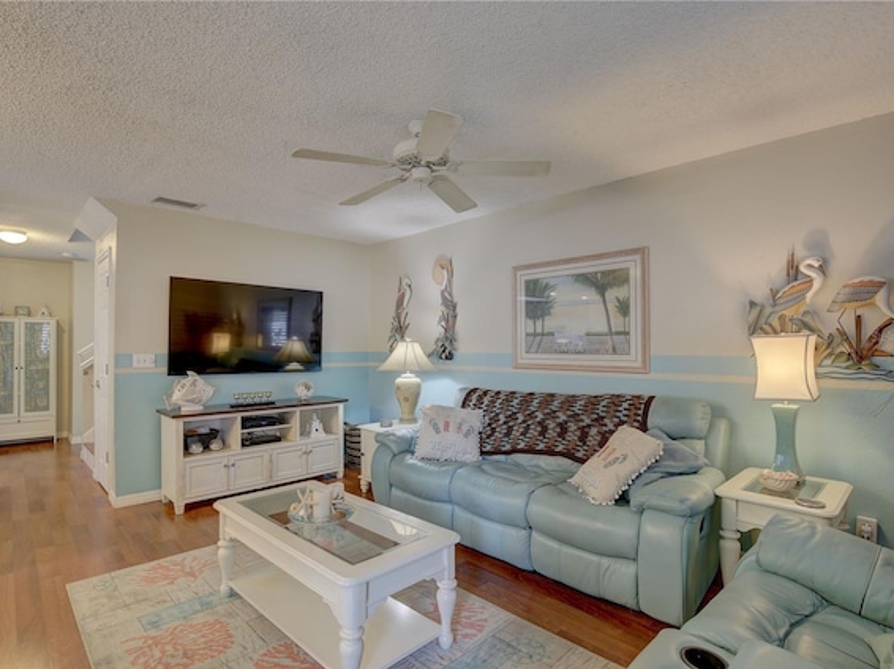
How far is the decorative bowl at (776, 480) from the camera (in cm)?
226.2
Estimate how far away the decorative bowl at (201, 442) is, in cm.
400.4
